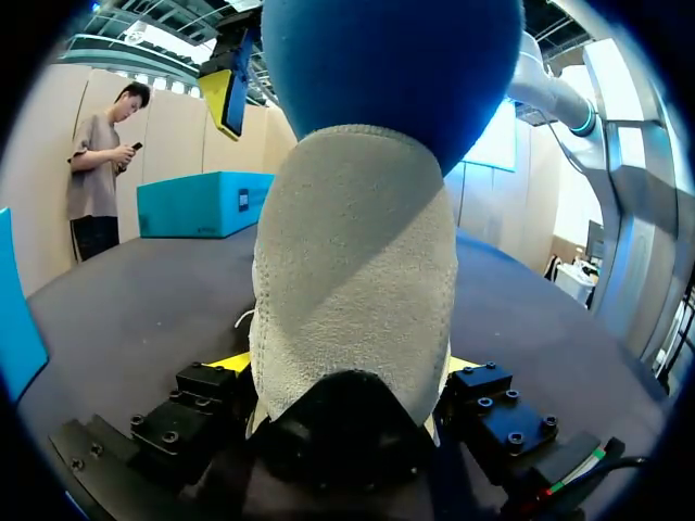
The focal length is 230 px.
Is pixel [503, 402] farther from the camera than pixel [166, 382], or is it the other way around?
Pixel [166, 382]

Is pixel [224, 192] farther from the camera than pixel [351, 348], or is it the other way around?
Pixel [224, 192]

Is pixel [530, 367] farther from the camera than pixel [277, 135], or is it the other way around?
Pixel [277, 135]

